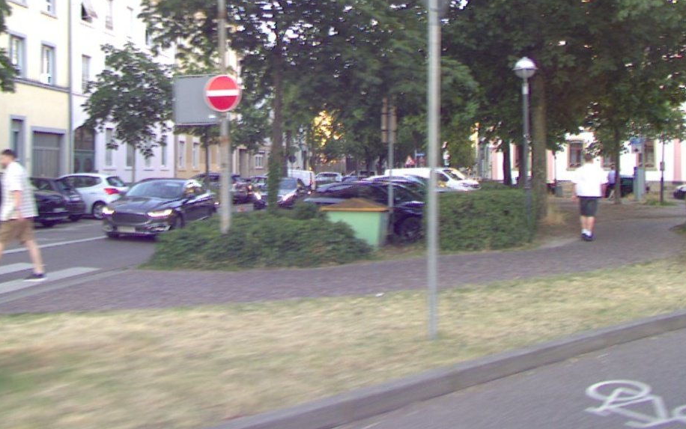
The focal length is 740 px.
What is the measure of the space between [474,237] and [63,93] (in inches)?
989

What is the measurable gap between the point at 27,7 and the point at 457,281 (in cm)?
2667

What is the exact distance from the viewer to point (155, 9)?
1469cm

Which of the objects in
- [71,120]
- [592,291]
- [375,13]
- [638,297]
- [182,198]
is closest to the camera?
[638,297]

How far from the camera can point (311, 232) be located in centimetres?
1245

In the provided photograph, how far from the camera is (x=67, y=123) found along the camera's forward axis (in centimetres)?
3348

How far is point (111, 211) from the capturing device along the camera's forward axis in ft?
54.9

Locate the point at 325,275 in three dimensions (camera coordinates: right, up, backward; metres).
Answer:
(-0.28, -0.83, -10.64)

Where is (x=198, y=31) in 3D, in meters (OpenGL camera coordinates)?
(-3.02, 3.69, -15.18)

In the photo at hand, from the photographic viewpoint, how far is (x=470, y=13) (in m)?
19.3

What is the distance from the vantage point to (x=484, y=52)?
66.0 feet

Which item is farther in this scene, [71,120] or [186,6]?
[71,120]

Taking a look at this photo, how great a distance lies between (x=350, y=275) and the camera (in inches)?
426

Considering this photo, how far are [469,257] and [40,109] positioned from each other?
24.8 m

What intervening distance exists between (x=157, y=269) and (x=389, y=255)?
156 inches

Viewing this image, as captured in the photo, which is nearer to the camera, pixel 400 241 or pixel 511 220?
pixel 511 220

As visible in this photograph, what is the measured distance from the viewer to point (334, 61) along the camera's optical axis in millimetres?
13808

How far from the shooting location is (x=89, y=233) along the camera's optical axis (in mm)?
18109

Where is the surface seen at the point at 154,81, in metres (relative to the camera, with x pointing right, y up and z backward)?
(-7.59, 5.13, -29.01)

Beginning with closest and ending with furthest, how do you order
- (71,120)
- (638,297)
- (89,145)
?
(638,297) < (71,120) < (89,145)

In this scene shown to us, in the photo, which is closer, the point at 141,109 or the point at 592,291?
the point at 592,291

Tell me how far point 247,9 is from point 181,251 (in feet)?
15.4

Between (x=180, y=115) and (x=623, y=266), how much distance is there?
23.4ft
